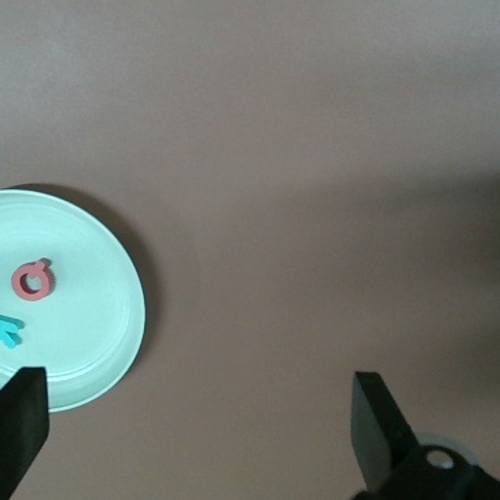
Turned upside down by a half turn, would the image show the teal letter at x=0, y=331 in its left half?
a: no
b: yes
Answer: a: no
Which way, left or right, should the robot turn its wrist to bring the teal letter at x=0, y=331 to the middle of the picture?
a: left
b: right
Answer: a: left
Tapping the red letter at x=30, y=278 on its left edge sends it which way, toward the centre or away from the centre of the image?
a: away from the centre
b: toward the centre
Answer: b: toward the centre
Which half, top or bottom, does the red letter at x=30, y=278 occupy after the frame is given a three-quarter turn anticlockwise?
a: top
b: bottom
Answer: a: top
